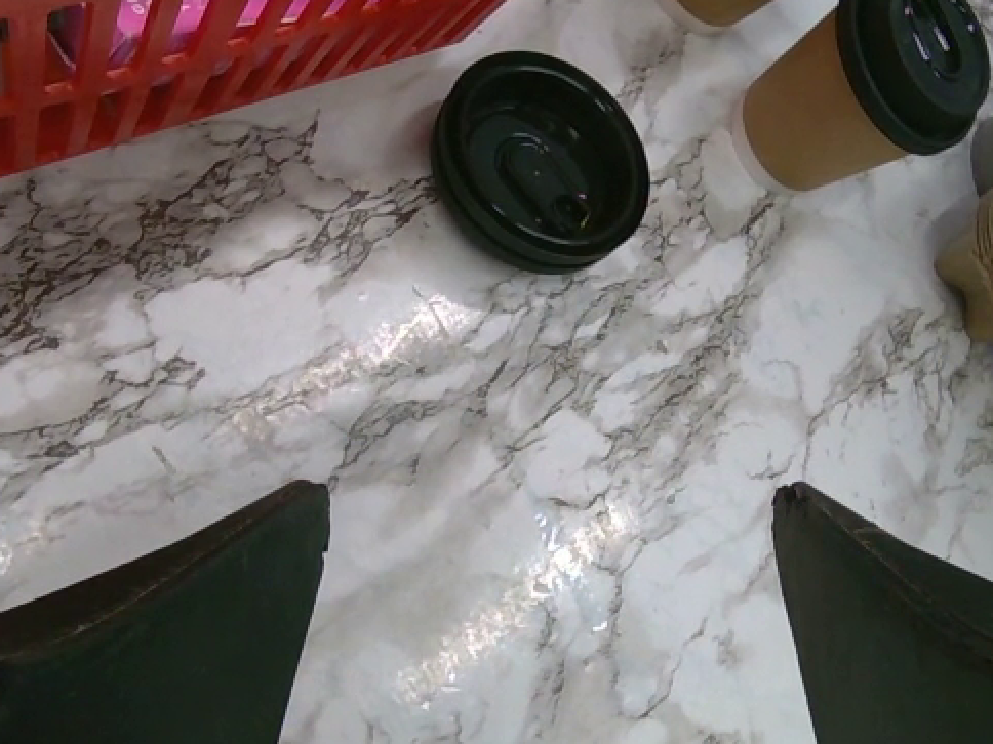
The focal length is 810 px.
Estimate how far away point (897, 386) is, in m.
0.463
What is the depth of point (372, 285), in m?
0.304
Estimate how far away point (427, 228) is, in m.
0.321
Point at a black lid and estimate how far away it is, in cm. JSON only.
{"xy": [538, 156], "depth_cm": 33.5}
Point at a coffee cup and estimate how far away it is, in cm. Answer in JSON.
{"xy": [885, 83], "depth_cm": 34.3}
